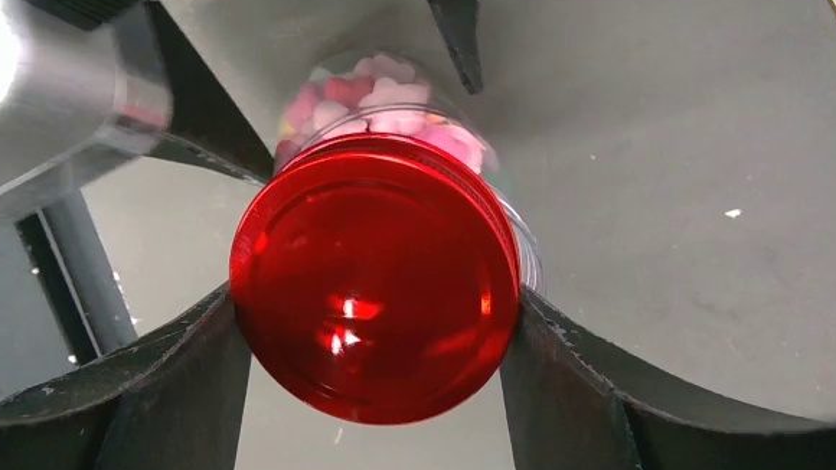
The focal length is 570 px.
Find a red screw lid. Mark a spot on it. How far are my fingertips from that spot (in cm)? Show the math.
Where the fingertips would meet: pixel (377, 290), depth ≈ 14.9 cm
Red screw lid: pixel (369, 296), depth ≈ 11.9 cm
Forward = object depth - fingertip depth = 11.9 - 14.9 = -3.0 cm
Right of the fingertips ≈ -0.1 cm
Down from the fingertips ≈ -0.3 cm
Total distance = sqrt(forward^2 + right^2 + down^2) = sqrt((-3.0)^2 + (-0.1)^2 + (-0.3)^2) = 3.0 cm
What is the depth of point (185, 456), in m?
0.09
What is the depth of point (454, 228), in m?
0.11
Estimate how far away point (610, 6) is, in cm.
22.9
